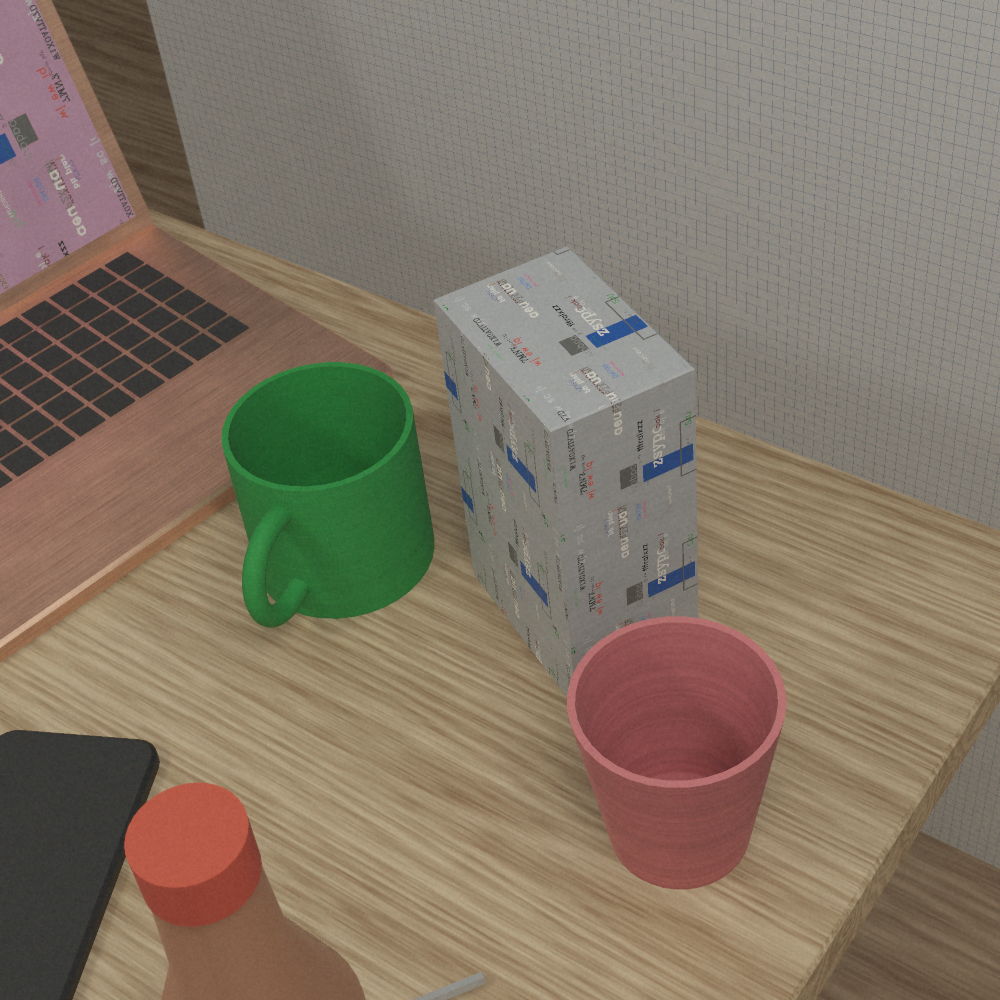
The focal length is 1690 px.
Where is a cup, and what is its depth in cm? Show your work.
Pixel: (677, 731)
Endpoints: (648, 619), (732, 869)
Size in the image = √((732 − 648)² + (869 − 619)²) = 264 px
Actual size ≈ 10.1 cm
Distance from the camera = focal length × actual size ÷ size in the image = 1690 × 10.1 ÷ 264 = 64.7 cm
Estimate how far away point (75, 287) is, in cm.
94.4
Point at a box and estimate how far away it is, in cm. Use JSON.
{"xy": [571, 455], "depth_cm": 61.5}
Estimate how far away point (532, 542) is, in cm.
67.4
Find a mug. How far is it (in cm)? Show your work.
Pixel: (334, 525)
Endpoints: (310, 364), (345, 617)
Size in the image = √((345 − 310)² + (617 − 364)²) = 255 px
Actual size ≈ 11.6 cm
Distance from the camera = focal length × actual size ÷ size in the image = 1690 × 11.6 ÷ 255 = 76.9 cm
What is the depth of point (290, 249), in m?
1.48
